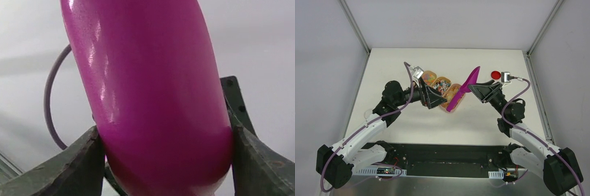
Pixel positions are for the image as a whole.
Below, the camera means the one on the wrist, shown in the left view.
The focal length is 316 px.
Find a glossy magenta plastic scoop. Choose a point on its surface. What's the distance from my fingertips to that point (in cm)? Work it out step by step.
Where the fingertips would meet: at (171, 131), depth ≈ 14.9 cm
Glossy magenta plastic scoop: at (144, 76), depth ≈ 11.4 cm
Forward = object depth - fingertip depth = 11.4 - 14.9 = -3.5 cm
Right of the fingertips ≈ -0.9 cm
Down from the fingertips ≈ -2.4 cm
Distance = √(forward² + right² + down²) = √((-3.5)² + (-0.9)² + (-2.4)²) = 4.3 cm
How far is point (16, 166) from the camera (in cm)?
84.4
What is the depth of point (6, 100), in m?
0.83
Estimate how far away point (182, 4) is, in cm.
11.9
